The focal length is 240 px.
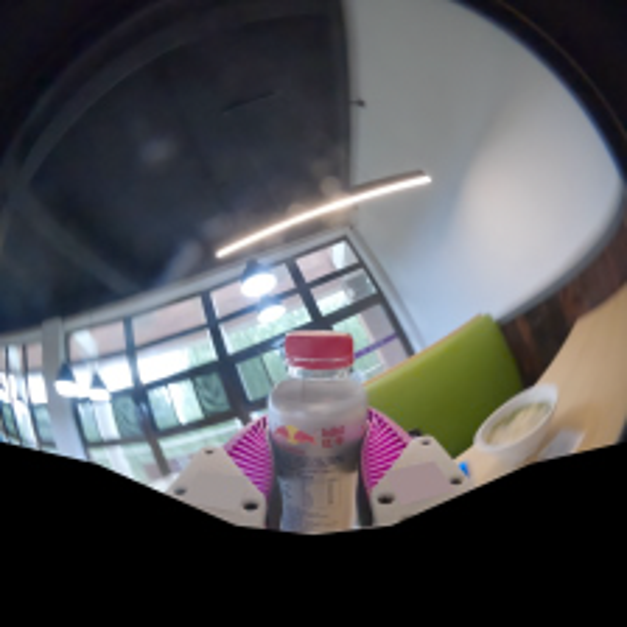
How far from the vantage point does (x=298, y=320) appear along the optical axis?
10.492ft

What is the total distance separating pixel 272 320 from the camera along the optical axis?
3179mm

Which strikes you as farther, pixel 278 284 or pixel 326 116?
pixel 278 284

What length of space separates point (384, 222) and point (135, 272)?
9.997 feet

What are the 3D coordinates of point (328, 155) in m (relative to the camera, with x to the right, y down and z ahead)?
(0.144, -1.639, 2.176)

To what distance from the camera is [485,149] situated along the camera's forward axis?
0.792 m

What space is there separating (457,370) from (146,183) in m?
2.740

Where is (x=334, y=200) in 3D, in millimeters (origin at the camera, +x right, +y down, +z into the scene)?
(89, -516, 1044)

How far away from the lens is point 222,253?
3.310 feet

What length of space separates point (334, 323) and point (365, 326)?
0.410 m

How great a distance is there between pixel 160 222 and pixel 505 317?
3.015m

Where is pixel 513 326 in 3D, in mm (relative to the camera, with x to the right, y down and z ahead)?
(1044, 73, 959)

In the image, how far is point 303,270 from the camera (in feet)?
11.311

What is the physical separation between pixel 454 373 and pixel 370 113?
2041 mm

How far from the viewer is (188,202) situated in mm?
2056

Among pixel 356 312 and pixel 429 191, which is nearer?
pixel 429 191

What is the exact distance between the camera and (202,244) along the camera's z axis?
2.680 meters

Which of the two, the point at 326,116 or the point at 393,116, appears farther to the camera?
the point at 326,116

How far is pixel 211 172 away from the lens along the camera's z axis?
1.859m

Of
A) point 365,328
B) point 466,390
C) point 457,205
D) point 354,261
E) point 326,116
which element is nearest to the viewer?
point 466,390

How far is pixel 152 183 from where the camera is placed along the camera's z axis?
1629mm

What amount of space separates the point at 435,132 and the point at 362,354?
2.583 metres

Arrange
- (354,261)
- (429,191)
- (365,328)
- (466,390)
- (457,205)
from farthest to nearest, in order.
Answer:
(354,261) → (365,328) → (429,191) → (457,205) → (466,390)
